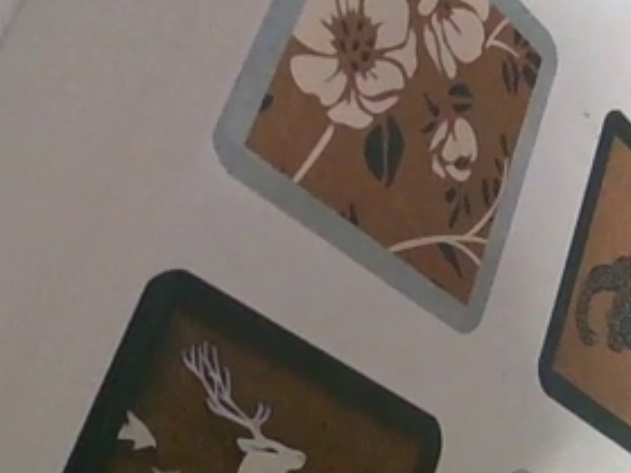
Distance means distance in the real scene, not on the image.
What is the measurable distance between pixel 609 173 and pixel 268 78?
56 mm

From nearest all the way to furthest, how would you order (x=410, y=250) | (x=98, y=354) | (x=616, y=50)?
1. (x=98, y=354)
2. (x=410, y=250)
3. (x=616, y=50)

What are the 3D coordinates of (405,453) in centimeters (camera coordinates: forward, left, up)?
(9.1, -0.9, -2.2)

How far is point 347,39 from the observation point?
87 mm

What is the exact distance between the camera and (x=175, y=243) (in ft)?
0.242

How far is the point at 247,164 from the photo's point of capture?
0.079 meters

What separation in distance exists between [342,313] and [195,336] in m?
0.017

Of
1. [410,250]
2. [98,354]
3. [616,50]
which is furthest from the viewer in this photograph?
[616,50]

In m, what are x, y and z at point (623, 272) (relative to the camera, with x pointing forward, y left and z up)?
(0.119, -0.040, -0.005)

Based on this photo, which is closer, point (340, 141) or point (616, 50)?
point (340, 141)

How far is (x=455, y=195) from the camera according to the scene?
0.097 metres

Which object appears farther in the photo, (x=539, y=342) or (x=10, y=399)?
(x=539, y=342)

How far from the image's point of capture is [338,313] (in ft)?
0.280

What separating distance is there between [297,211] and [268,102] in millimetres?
10

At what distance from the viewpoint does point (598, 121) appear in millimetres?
116

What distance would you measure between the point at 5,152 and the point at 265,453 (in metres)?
0.059

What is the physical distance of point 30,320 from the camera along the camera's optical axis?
0.081 m

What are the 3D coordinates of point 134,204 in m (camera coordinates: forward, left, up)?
(0.078, 0.016, 0.003)

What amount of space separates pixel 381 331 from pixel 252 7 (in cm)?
3.4

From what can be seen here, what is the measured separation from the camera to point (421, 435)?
93mm

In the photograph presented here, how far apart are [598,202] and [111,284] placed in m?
0.067

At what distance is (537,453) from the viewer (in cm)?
10.6
